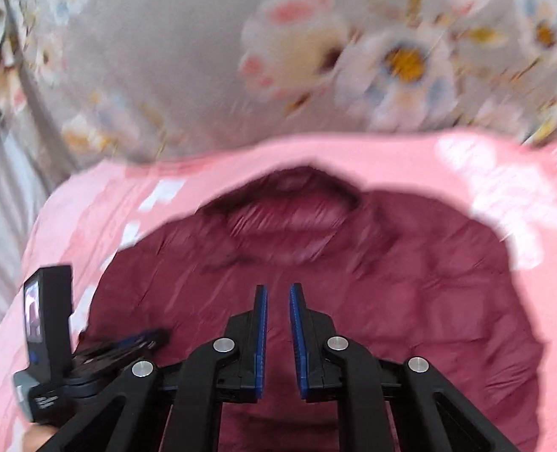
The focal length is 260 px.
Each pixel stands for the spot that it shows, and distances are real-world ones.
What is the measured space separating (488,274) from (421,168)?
0.687 ft

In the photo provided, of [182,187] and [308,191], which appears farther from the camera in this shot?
[182,187]

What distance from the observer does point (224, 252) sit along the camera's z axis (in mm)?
312

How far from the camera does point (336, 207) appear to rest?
0.31 meters

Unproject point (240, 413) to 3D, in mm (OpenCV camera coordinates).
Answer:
(-30, 151, 172)

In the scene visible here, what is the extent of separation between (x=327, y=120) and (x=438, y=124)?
207mm

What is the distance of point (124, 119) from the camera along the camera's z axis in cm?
45.8

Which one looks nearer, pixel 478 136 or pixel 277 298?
pixel 277 298

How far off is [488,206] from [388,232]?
0.17m

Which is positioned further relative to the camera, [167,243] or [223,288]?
[167,243]

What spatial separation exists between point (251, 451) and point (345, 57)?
467mm

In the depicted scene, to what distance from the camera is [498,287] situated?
0.18m

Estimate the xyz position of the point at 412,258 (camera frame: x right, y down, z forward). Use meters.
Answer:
(0.132, 0.032, 0.234)

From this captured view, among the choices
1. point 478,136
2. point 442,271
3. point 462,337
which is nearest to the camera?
point 462,337

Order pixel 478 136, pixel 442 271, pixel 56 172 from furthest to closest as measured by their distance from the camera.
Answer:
1. pixel 56 172
2. pixel 478 136
3. pixel 442 271

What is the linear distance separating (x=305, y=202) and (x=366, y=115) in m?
0.21

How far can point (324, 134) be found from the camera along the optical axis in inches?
17.91

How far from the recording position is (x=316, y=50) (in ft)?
1.03

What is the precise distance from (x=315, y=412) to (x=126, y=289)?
0.955 feet

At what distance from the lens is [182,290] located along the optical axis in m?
0.29

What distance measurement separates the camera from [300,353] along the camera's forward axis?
0.248 feet

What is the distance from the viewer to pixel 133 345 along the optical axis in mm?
208

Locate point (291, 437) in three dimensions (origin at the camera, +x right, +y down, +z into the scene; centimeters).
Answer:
(1.0, 15.6, 14.8)
